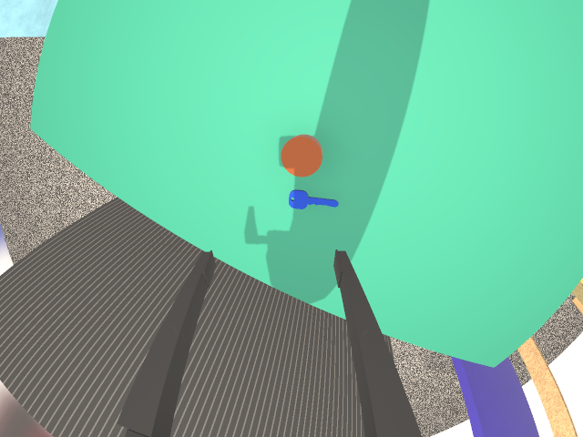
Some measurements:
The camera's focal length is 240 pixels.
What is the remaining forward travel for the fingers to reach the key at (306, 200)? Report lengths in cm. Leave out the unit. 11.3
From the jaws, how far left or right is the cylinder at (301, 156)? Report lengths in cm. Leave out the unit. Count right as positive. 2.0
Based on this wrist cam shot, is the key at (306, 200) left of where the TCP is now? no
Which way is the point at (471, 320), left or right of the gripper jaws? right
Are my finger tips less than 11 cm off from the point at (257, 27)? no
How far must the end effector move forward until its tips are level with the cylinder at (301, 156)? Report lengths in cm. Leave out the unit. 10.0
